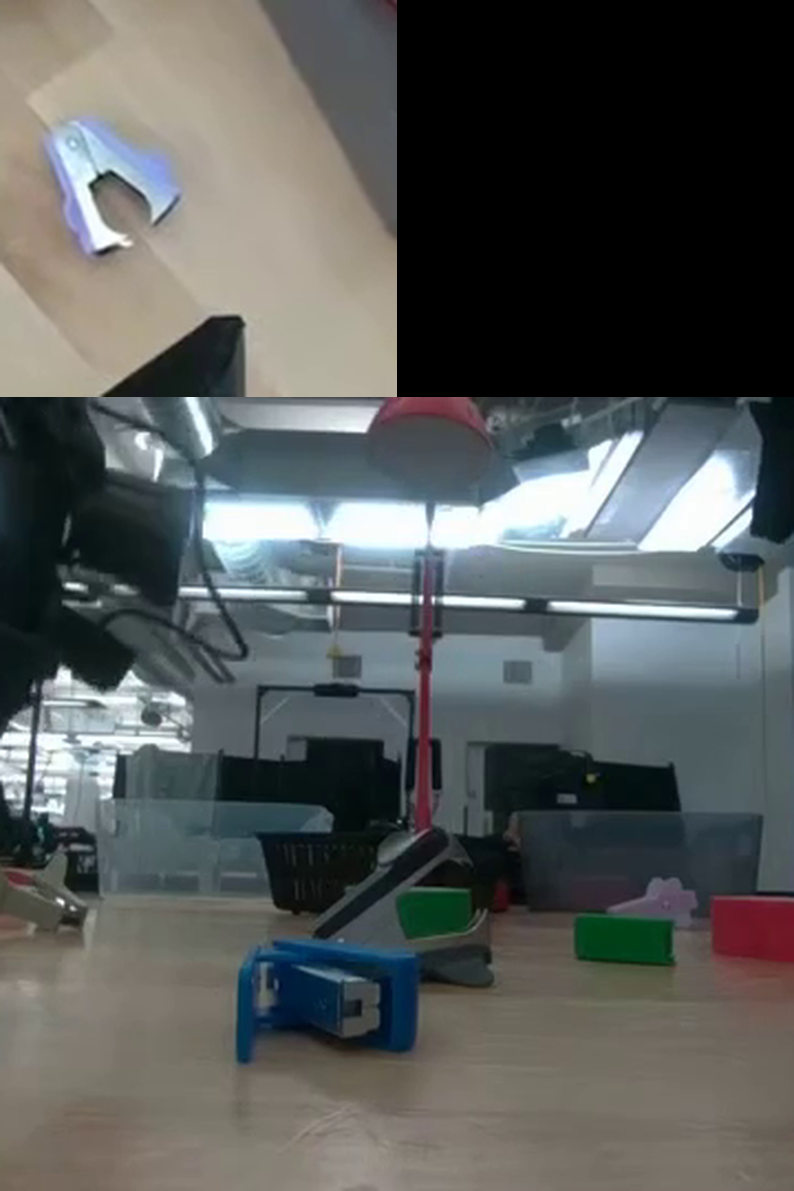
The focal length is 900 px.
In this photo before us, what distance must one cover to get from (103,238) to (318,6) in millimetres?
118

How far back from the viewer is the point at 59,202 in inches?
14.49

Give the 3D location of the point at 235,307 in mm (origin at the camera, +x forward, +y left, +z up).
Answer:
(369, -16, -45)

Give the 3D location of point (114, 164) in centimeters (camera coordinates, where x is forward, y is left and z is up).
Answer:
(35.6, 3.1, 1.3)

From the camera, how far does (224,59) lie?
38.8cm

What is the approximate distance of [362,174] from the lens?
14.82 inches

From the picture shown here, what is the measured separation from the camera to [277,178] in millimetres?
382

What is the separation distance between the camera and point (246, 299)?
1.215 ft

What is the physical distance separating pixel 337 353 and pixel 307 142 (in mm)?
92

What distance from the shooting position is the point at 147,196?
13.87 inches

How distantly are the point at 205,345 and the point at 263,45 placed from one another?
1.010 ft

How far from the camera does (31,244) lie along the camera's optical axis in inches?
14.31

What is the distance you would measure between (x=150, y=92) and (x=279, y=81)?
0.183ft

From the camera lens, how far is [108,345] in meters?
0.36

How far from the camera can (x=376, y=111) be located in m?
0.32

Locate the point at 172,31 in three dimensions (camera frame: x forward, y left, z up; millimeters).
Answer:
(387, 10, 71)
